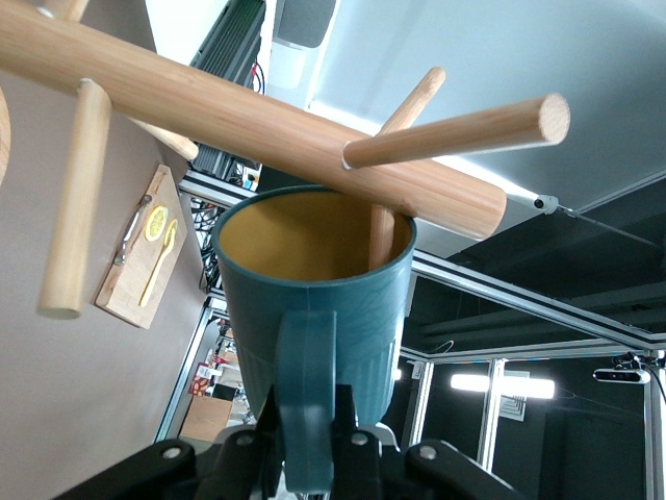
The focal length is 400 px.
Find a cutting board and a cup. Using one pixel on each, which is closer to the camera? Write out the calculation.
Cutting board: pixel (126, 281), depth ≈ 62.3 cm
Cup: pixel (317, 320), depth ≈ 12.3 cm
Compare the depths: 12.3 < 62.3
Closer: cup
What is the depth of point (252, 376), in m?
0.160
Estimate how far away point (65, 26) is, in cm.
12.9
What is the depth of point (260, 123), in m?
0.140
